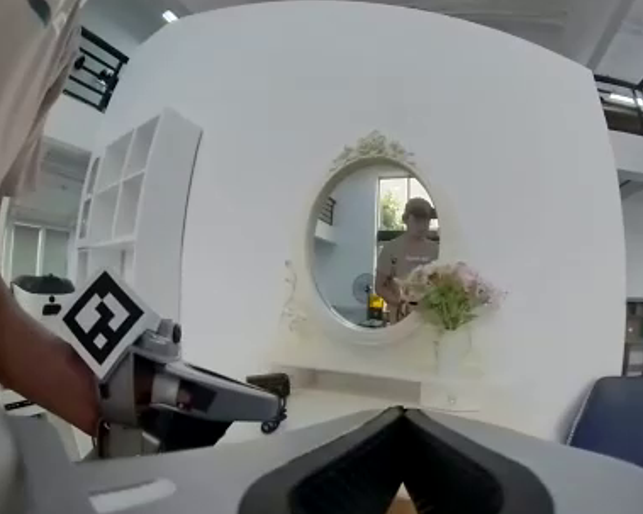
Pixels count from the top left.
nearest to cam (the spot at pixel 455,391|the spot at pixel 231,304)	The spot at pixel 455,391.
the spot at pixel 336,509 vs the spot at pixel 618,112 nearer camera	The spot at pixel 336,509.
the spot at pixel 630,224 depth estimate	1590 mm.
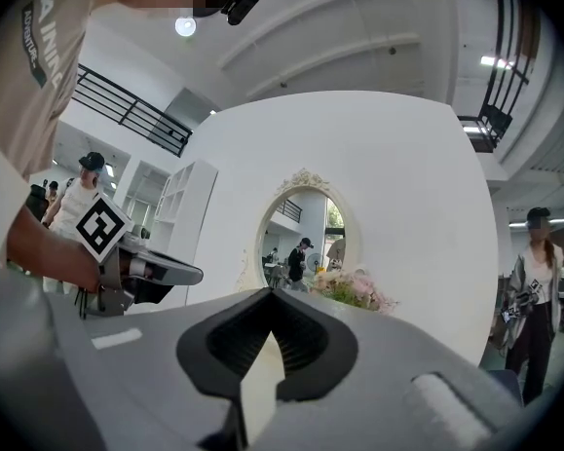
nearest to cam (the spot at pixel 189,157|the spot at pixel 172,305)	The spot at pixel 172,305.
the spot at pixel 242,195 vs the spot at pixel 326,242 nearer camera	The spot at pixel 326,242.
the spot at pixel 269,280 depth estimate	711 mm.
